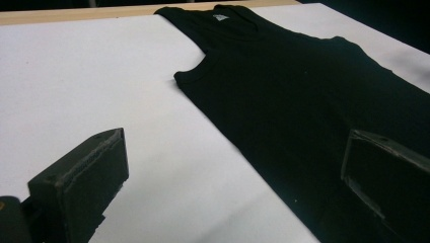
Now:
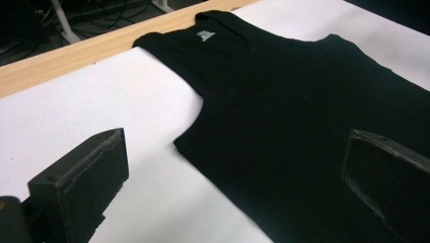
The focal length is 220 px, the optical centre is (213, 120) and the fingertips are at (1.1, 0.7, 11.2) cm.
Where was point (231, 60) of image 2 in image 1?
[240, 36]
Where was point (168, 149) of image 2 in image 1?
[169, 83]
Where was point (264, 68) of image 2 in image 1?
[269, 47]
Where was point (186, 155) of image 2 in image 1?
[183, 89]
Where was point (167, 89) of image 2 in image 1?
[178, 45]
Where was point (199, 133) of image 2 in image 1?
[199, 75]
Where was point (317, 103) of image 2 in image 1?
[316, 79]
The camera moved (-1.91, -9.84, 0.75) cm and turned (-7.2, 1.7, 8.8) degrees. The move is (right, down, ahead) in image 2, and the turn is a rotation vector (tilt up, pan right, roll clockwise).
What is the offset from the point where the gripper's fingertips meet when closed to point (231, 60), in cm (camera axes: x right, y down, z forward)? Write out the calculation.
Same point in image 1: (240, 36)
Lens distortion: small
Without the rotation = (240, 36) rotated by (7.2, -1.7, -8.8) degrees = (219, 0)
Disparity in y = 0 - 60 = -60 px
Pixels from centre = 0 - 120 = -120 px
Depth = (focal length * move down - pixels from centre * move ahead) / disparity = (220 * (-9.84) - (-120) * 0.75) / (-60) = (-2164.8 - (-90)) / (-60) = -2074.8 / (-60) = 34.6 cm
Right of the camera: about 2.8 cm
Down from the camera: about -9.6 cm
From the fingertips = (right, down, depth) - fingertips = (2.8, -9.6, 34.6) - (1.1, 0.7, 11.2) = (1.7, -10.3, 23.4) cm
Would closing now pinch that exact spot? no
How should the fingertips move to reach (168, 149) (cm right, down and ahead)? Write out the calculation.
Same point in image 1: (169, 83)
Lens distortion: small
Without the rotation = (169, 83) rotated by (7.2, -1.7, -8.8) degrees = (153, 62)
Disparity in y = 62 - 149 = -87 px
Pixels from centre = 62 - 120 = -58 px
Depth = (focal length * move down - pixels from centre * move ahead) / disparity = (220 * (-9.84) - (-58) * 0.75) / (-87) = (-2164.8 - (-43.5)) / (-87) = -2121.3 / (-87) = 24.4 cm
Right of the camera = (x - centre x) * depth / focal length = (168 - 213) * 24.4 / 220 = -5.0 cm
Down from the camera = (y - centre y) * depth / focal length = (149 - 120) * 24.4 / 220 = 3.2 cm
From the fingertips = (right, down, depth) - fingertips = (-5.0, 3.2, 24.4) - (1.1, 0.7, 11.2) = (-6.1, 2.5, 13.2) cm
Would closing now pinch that exact spot? no
